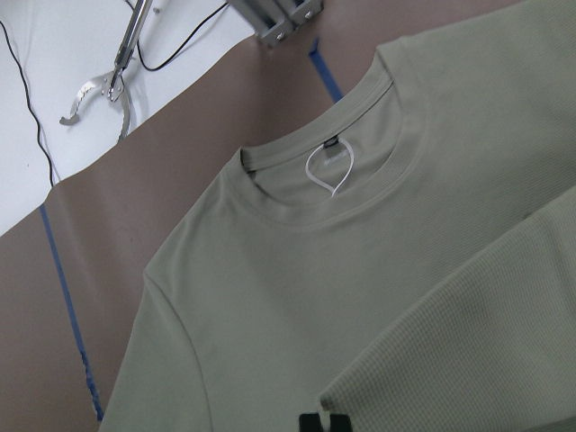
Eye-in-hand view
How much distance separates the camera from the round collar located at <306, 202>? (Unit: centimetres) 38.3 centimetres
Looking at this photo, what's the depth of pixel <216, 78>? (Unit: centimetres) 44.0 centimetres
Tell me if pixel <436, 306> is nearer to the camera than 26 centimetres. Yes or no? Yes
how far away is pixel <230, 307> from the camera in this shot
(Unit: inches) 15.9 inches
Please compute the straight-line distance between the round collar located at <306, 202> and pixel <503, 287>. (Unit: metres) 0.196 metres
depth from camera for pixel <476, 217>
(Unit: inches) 12.6 inches
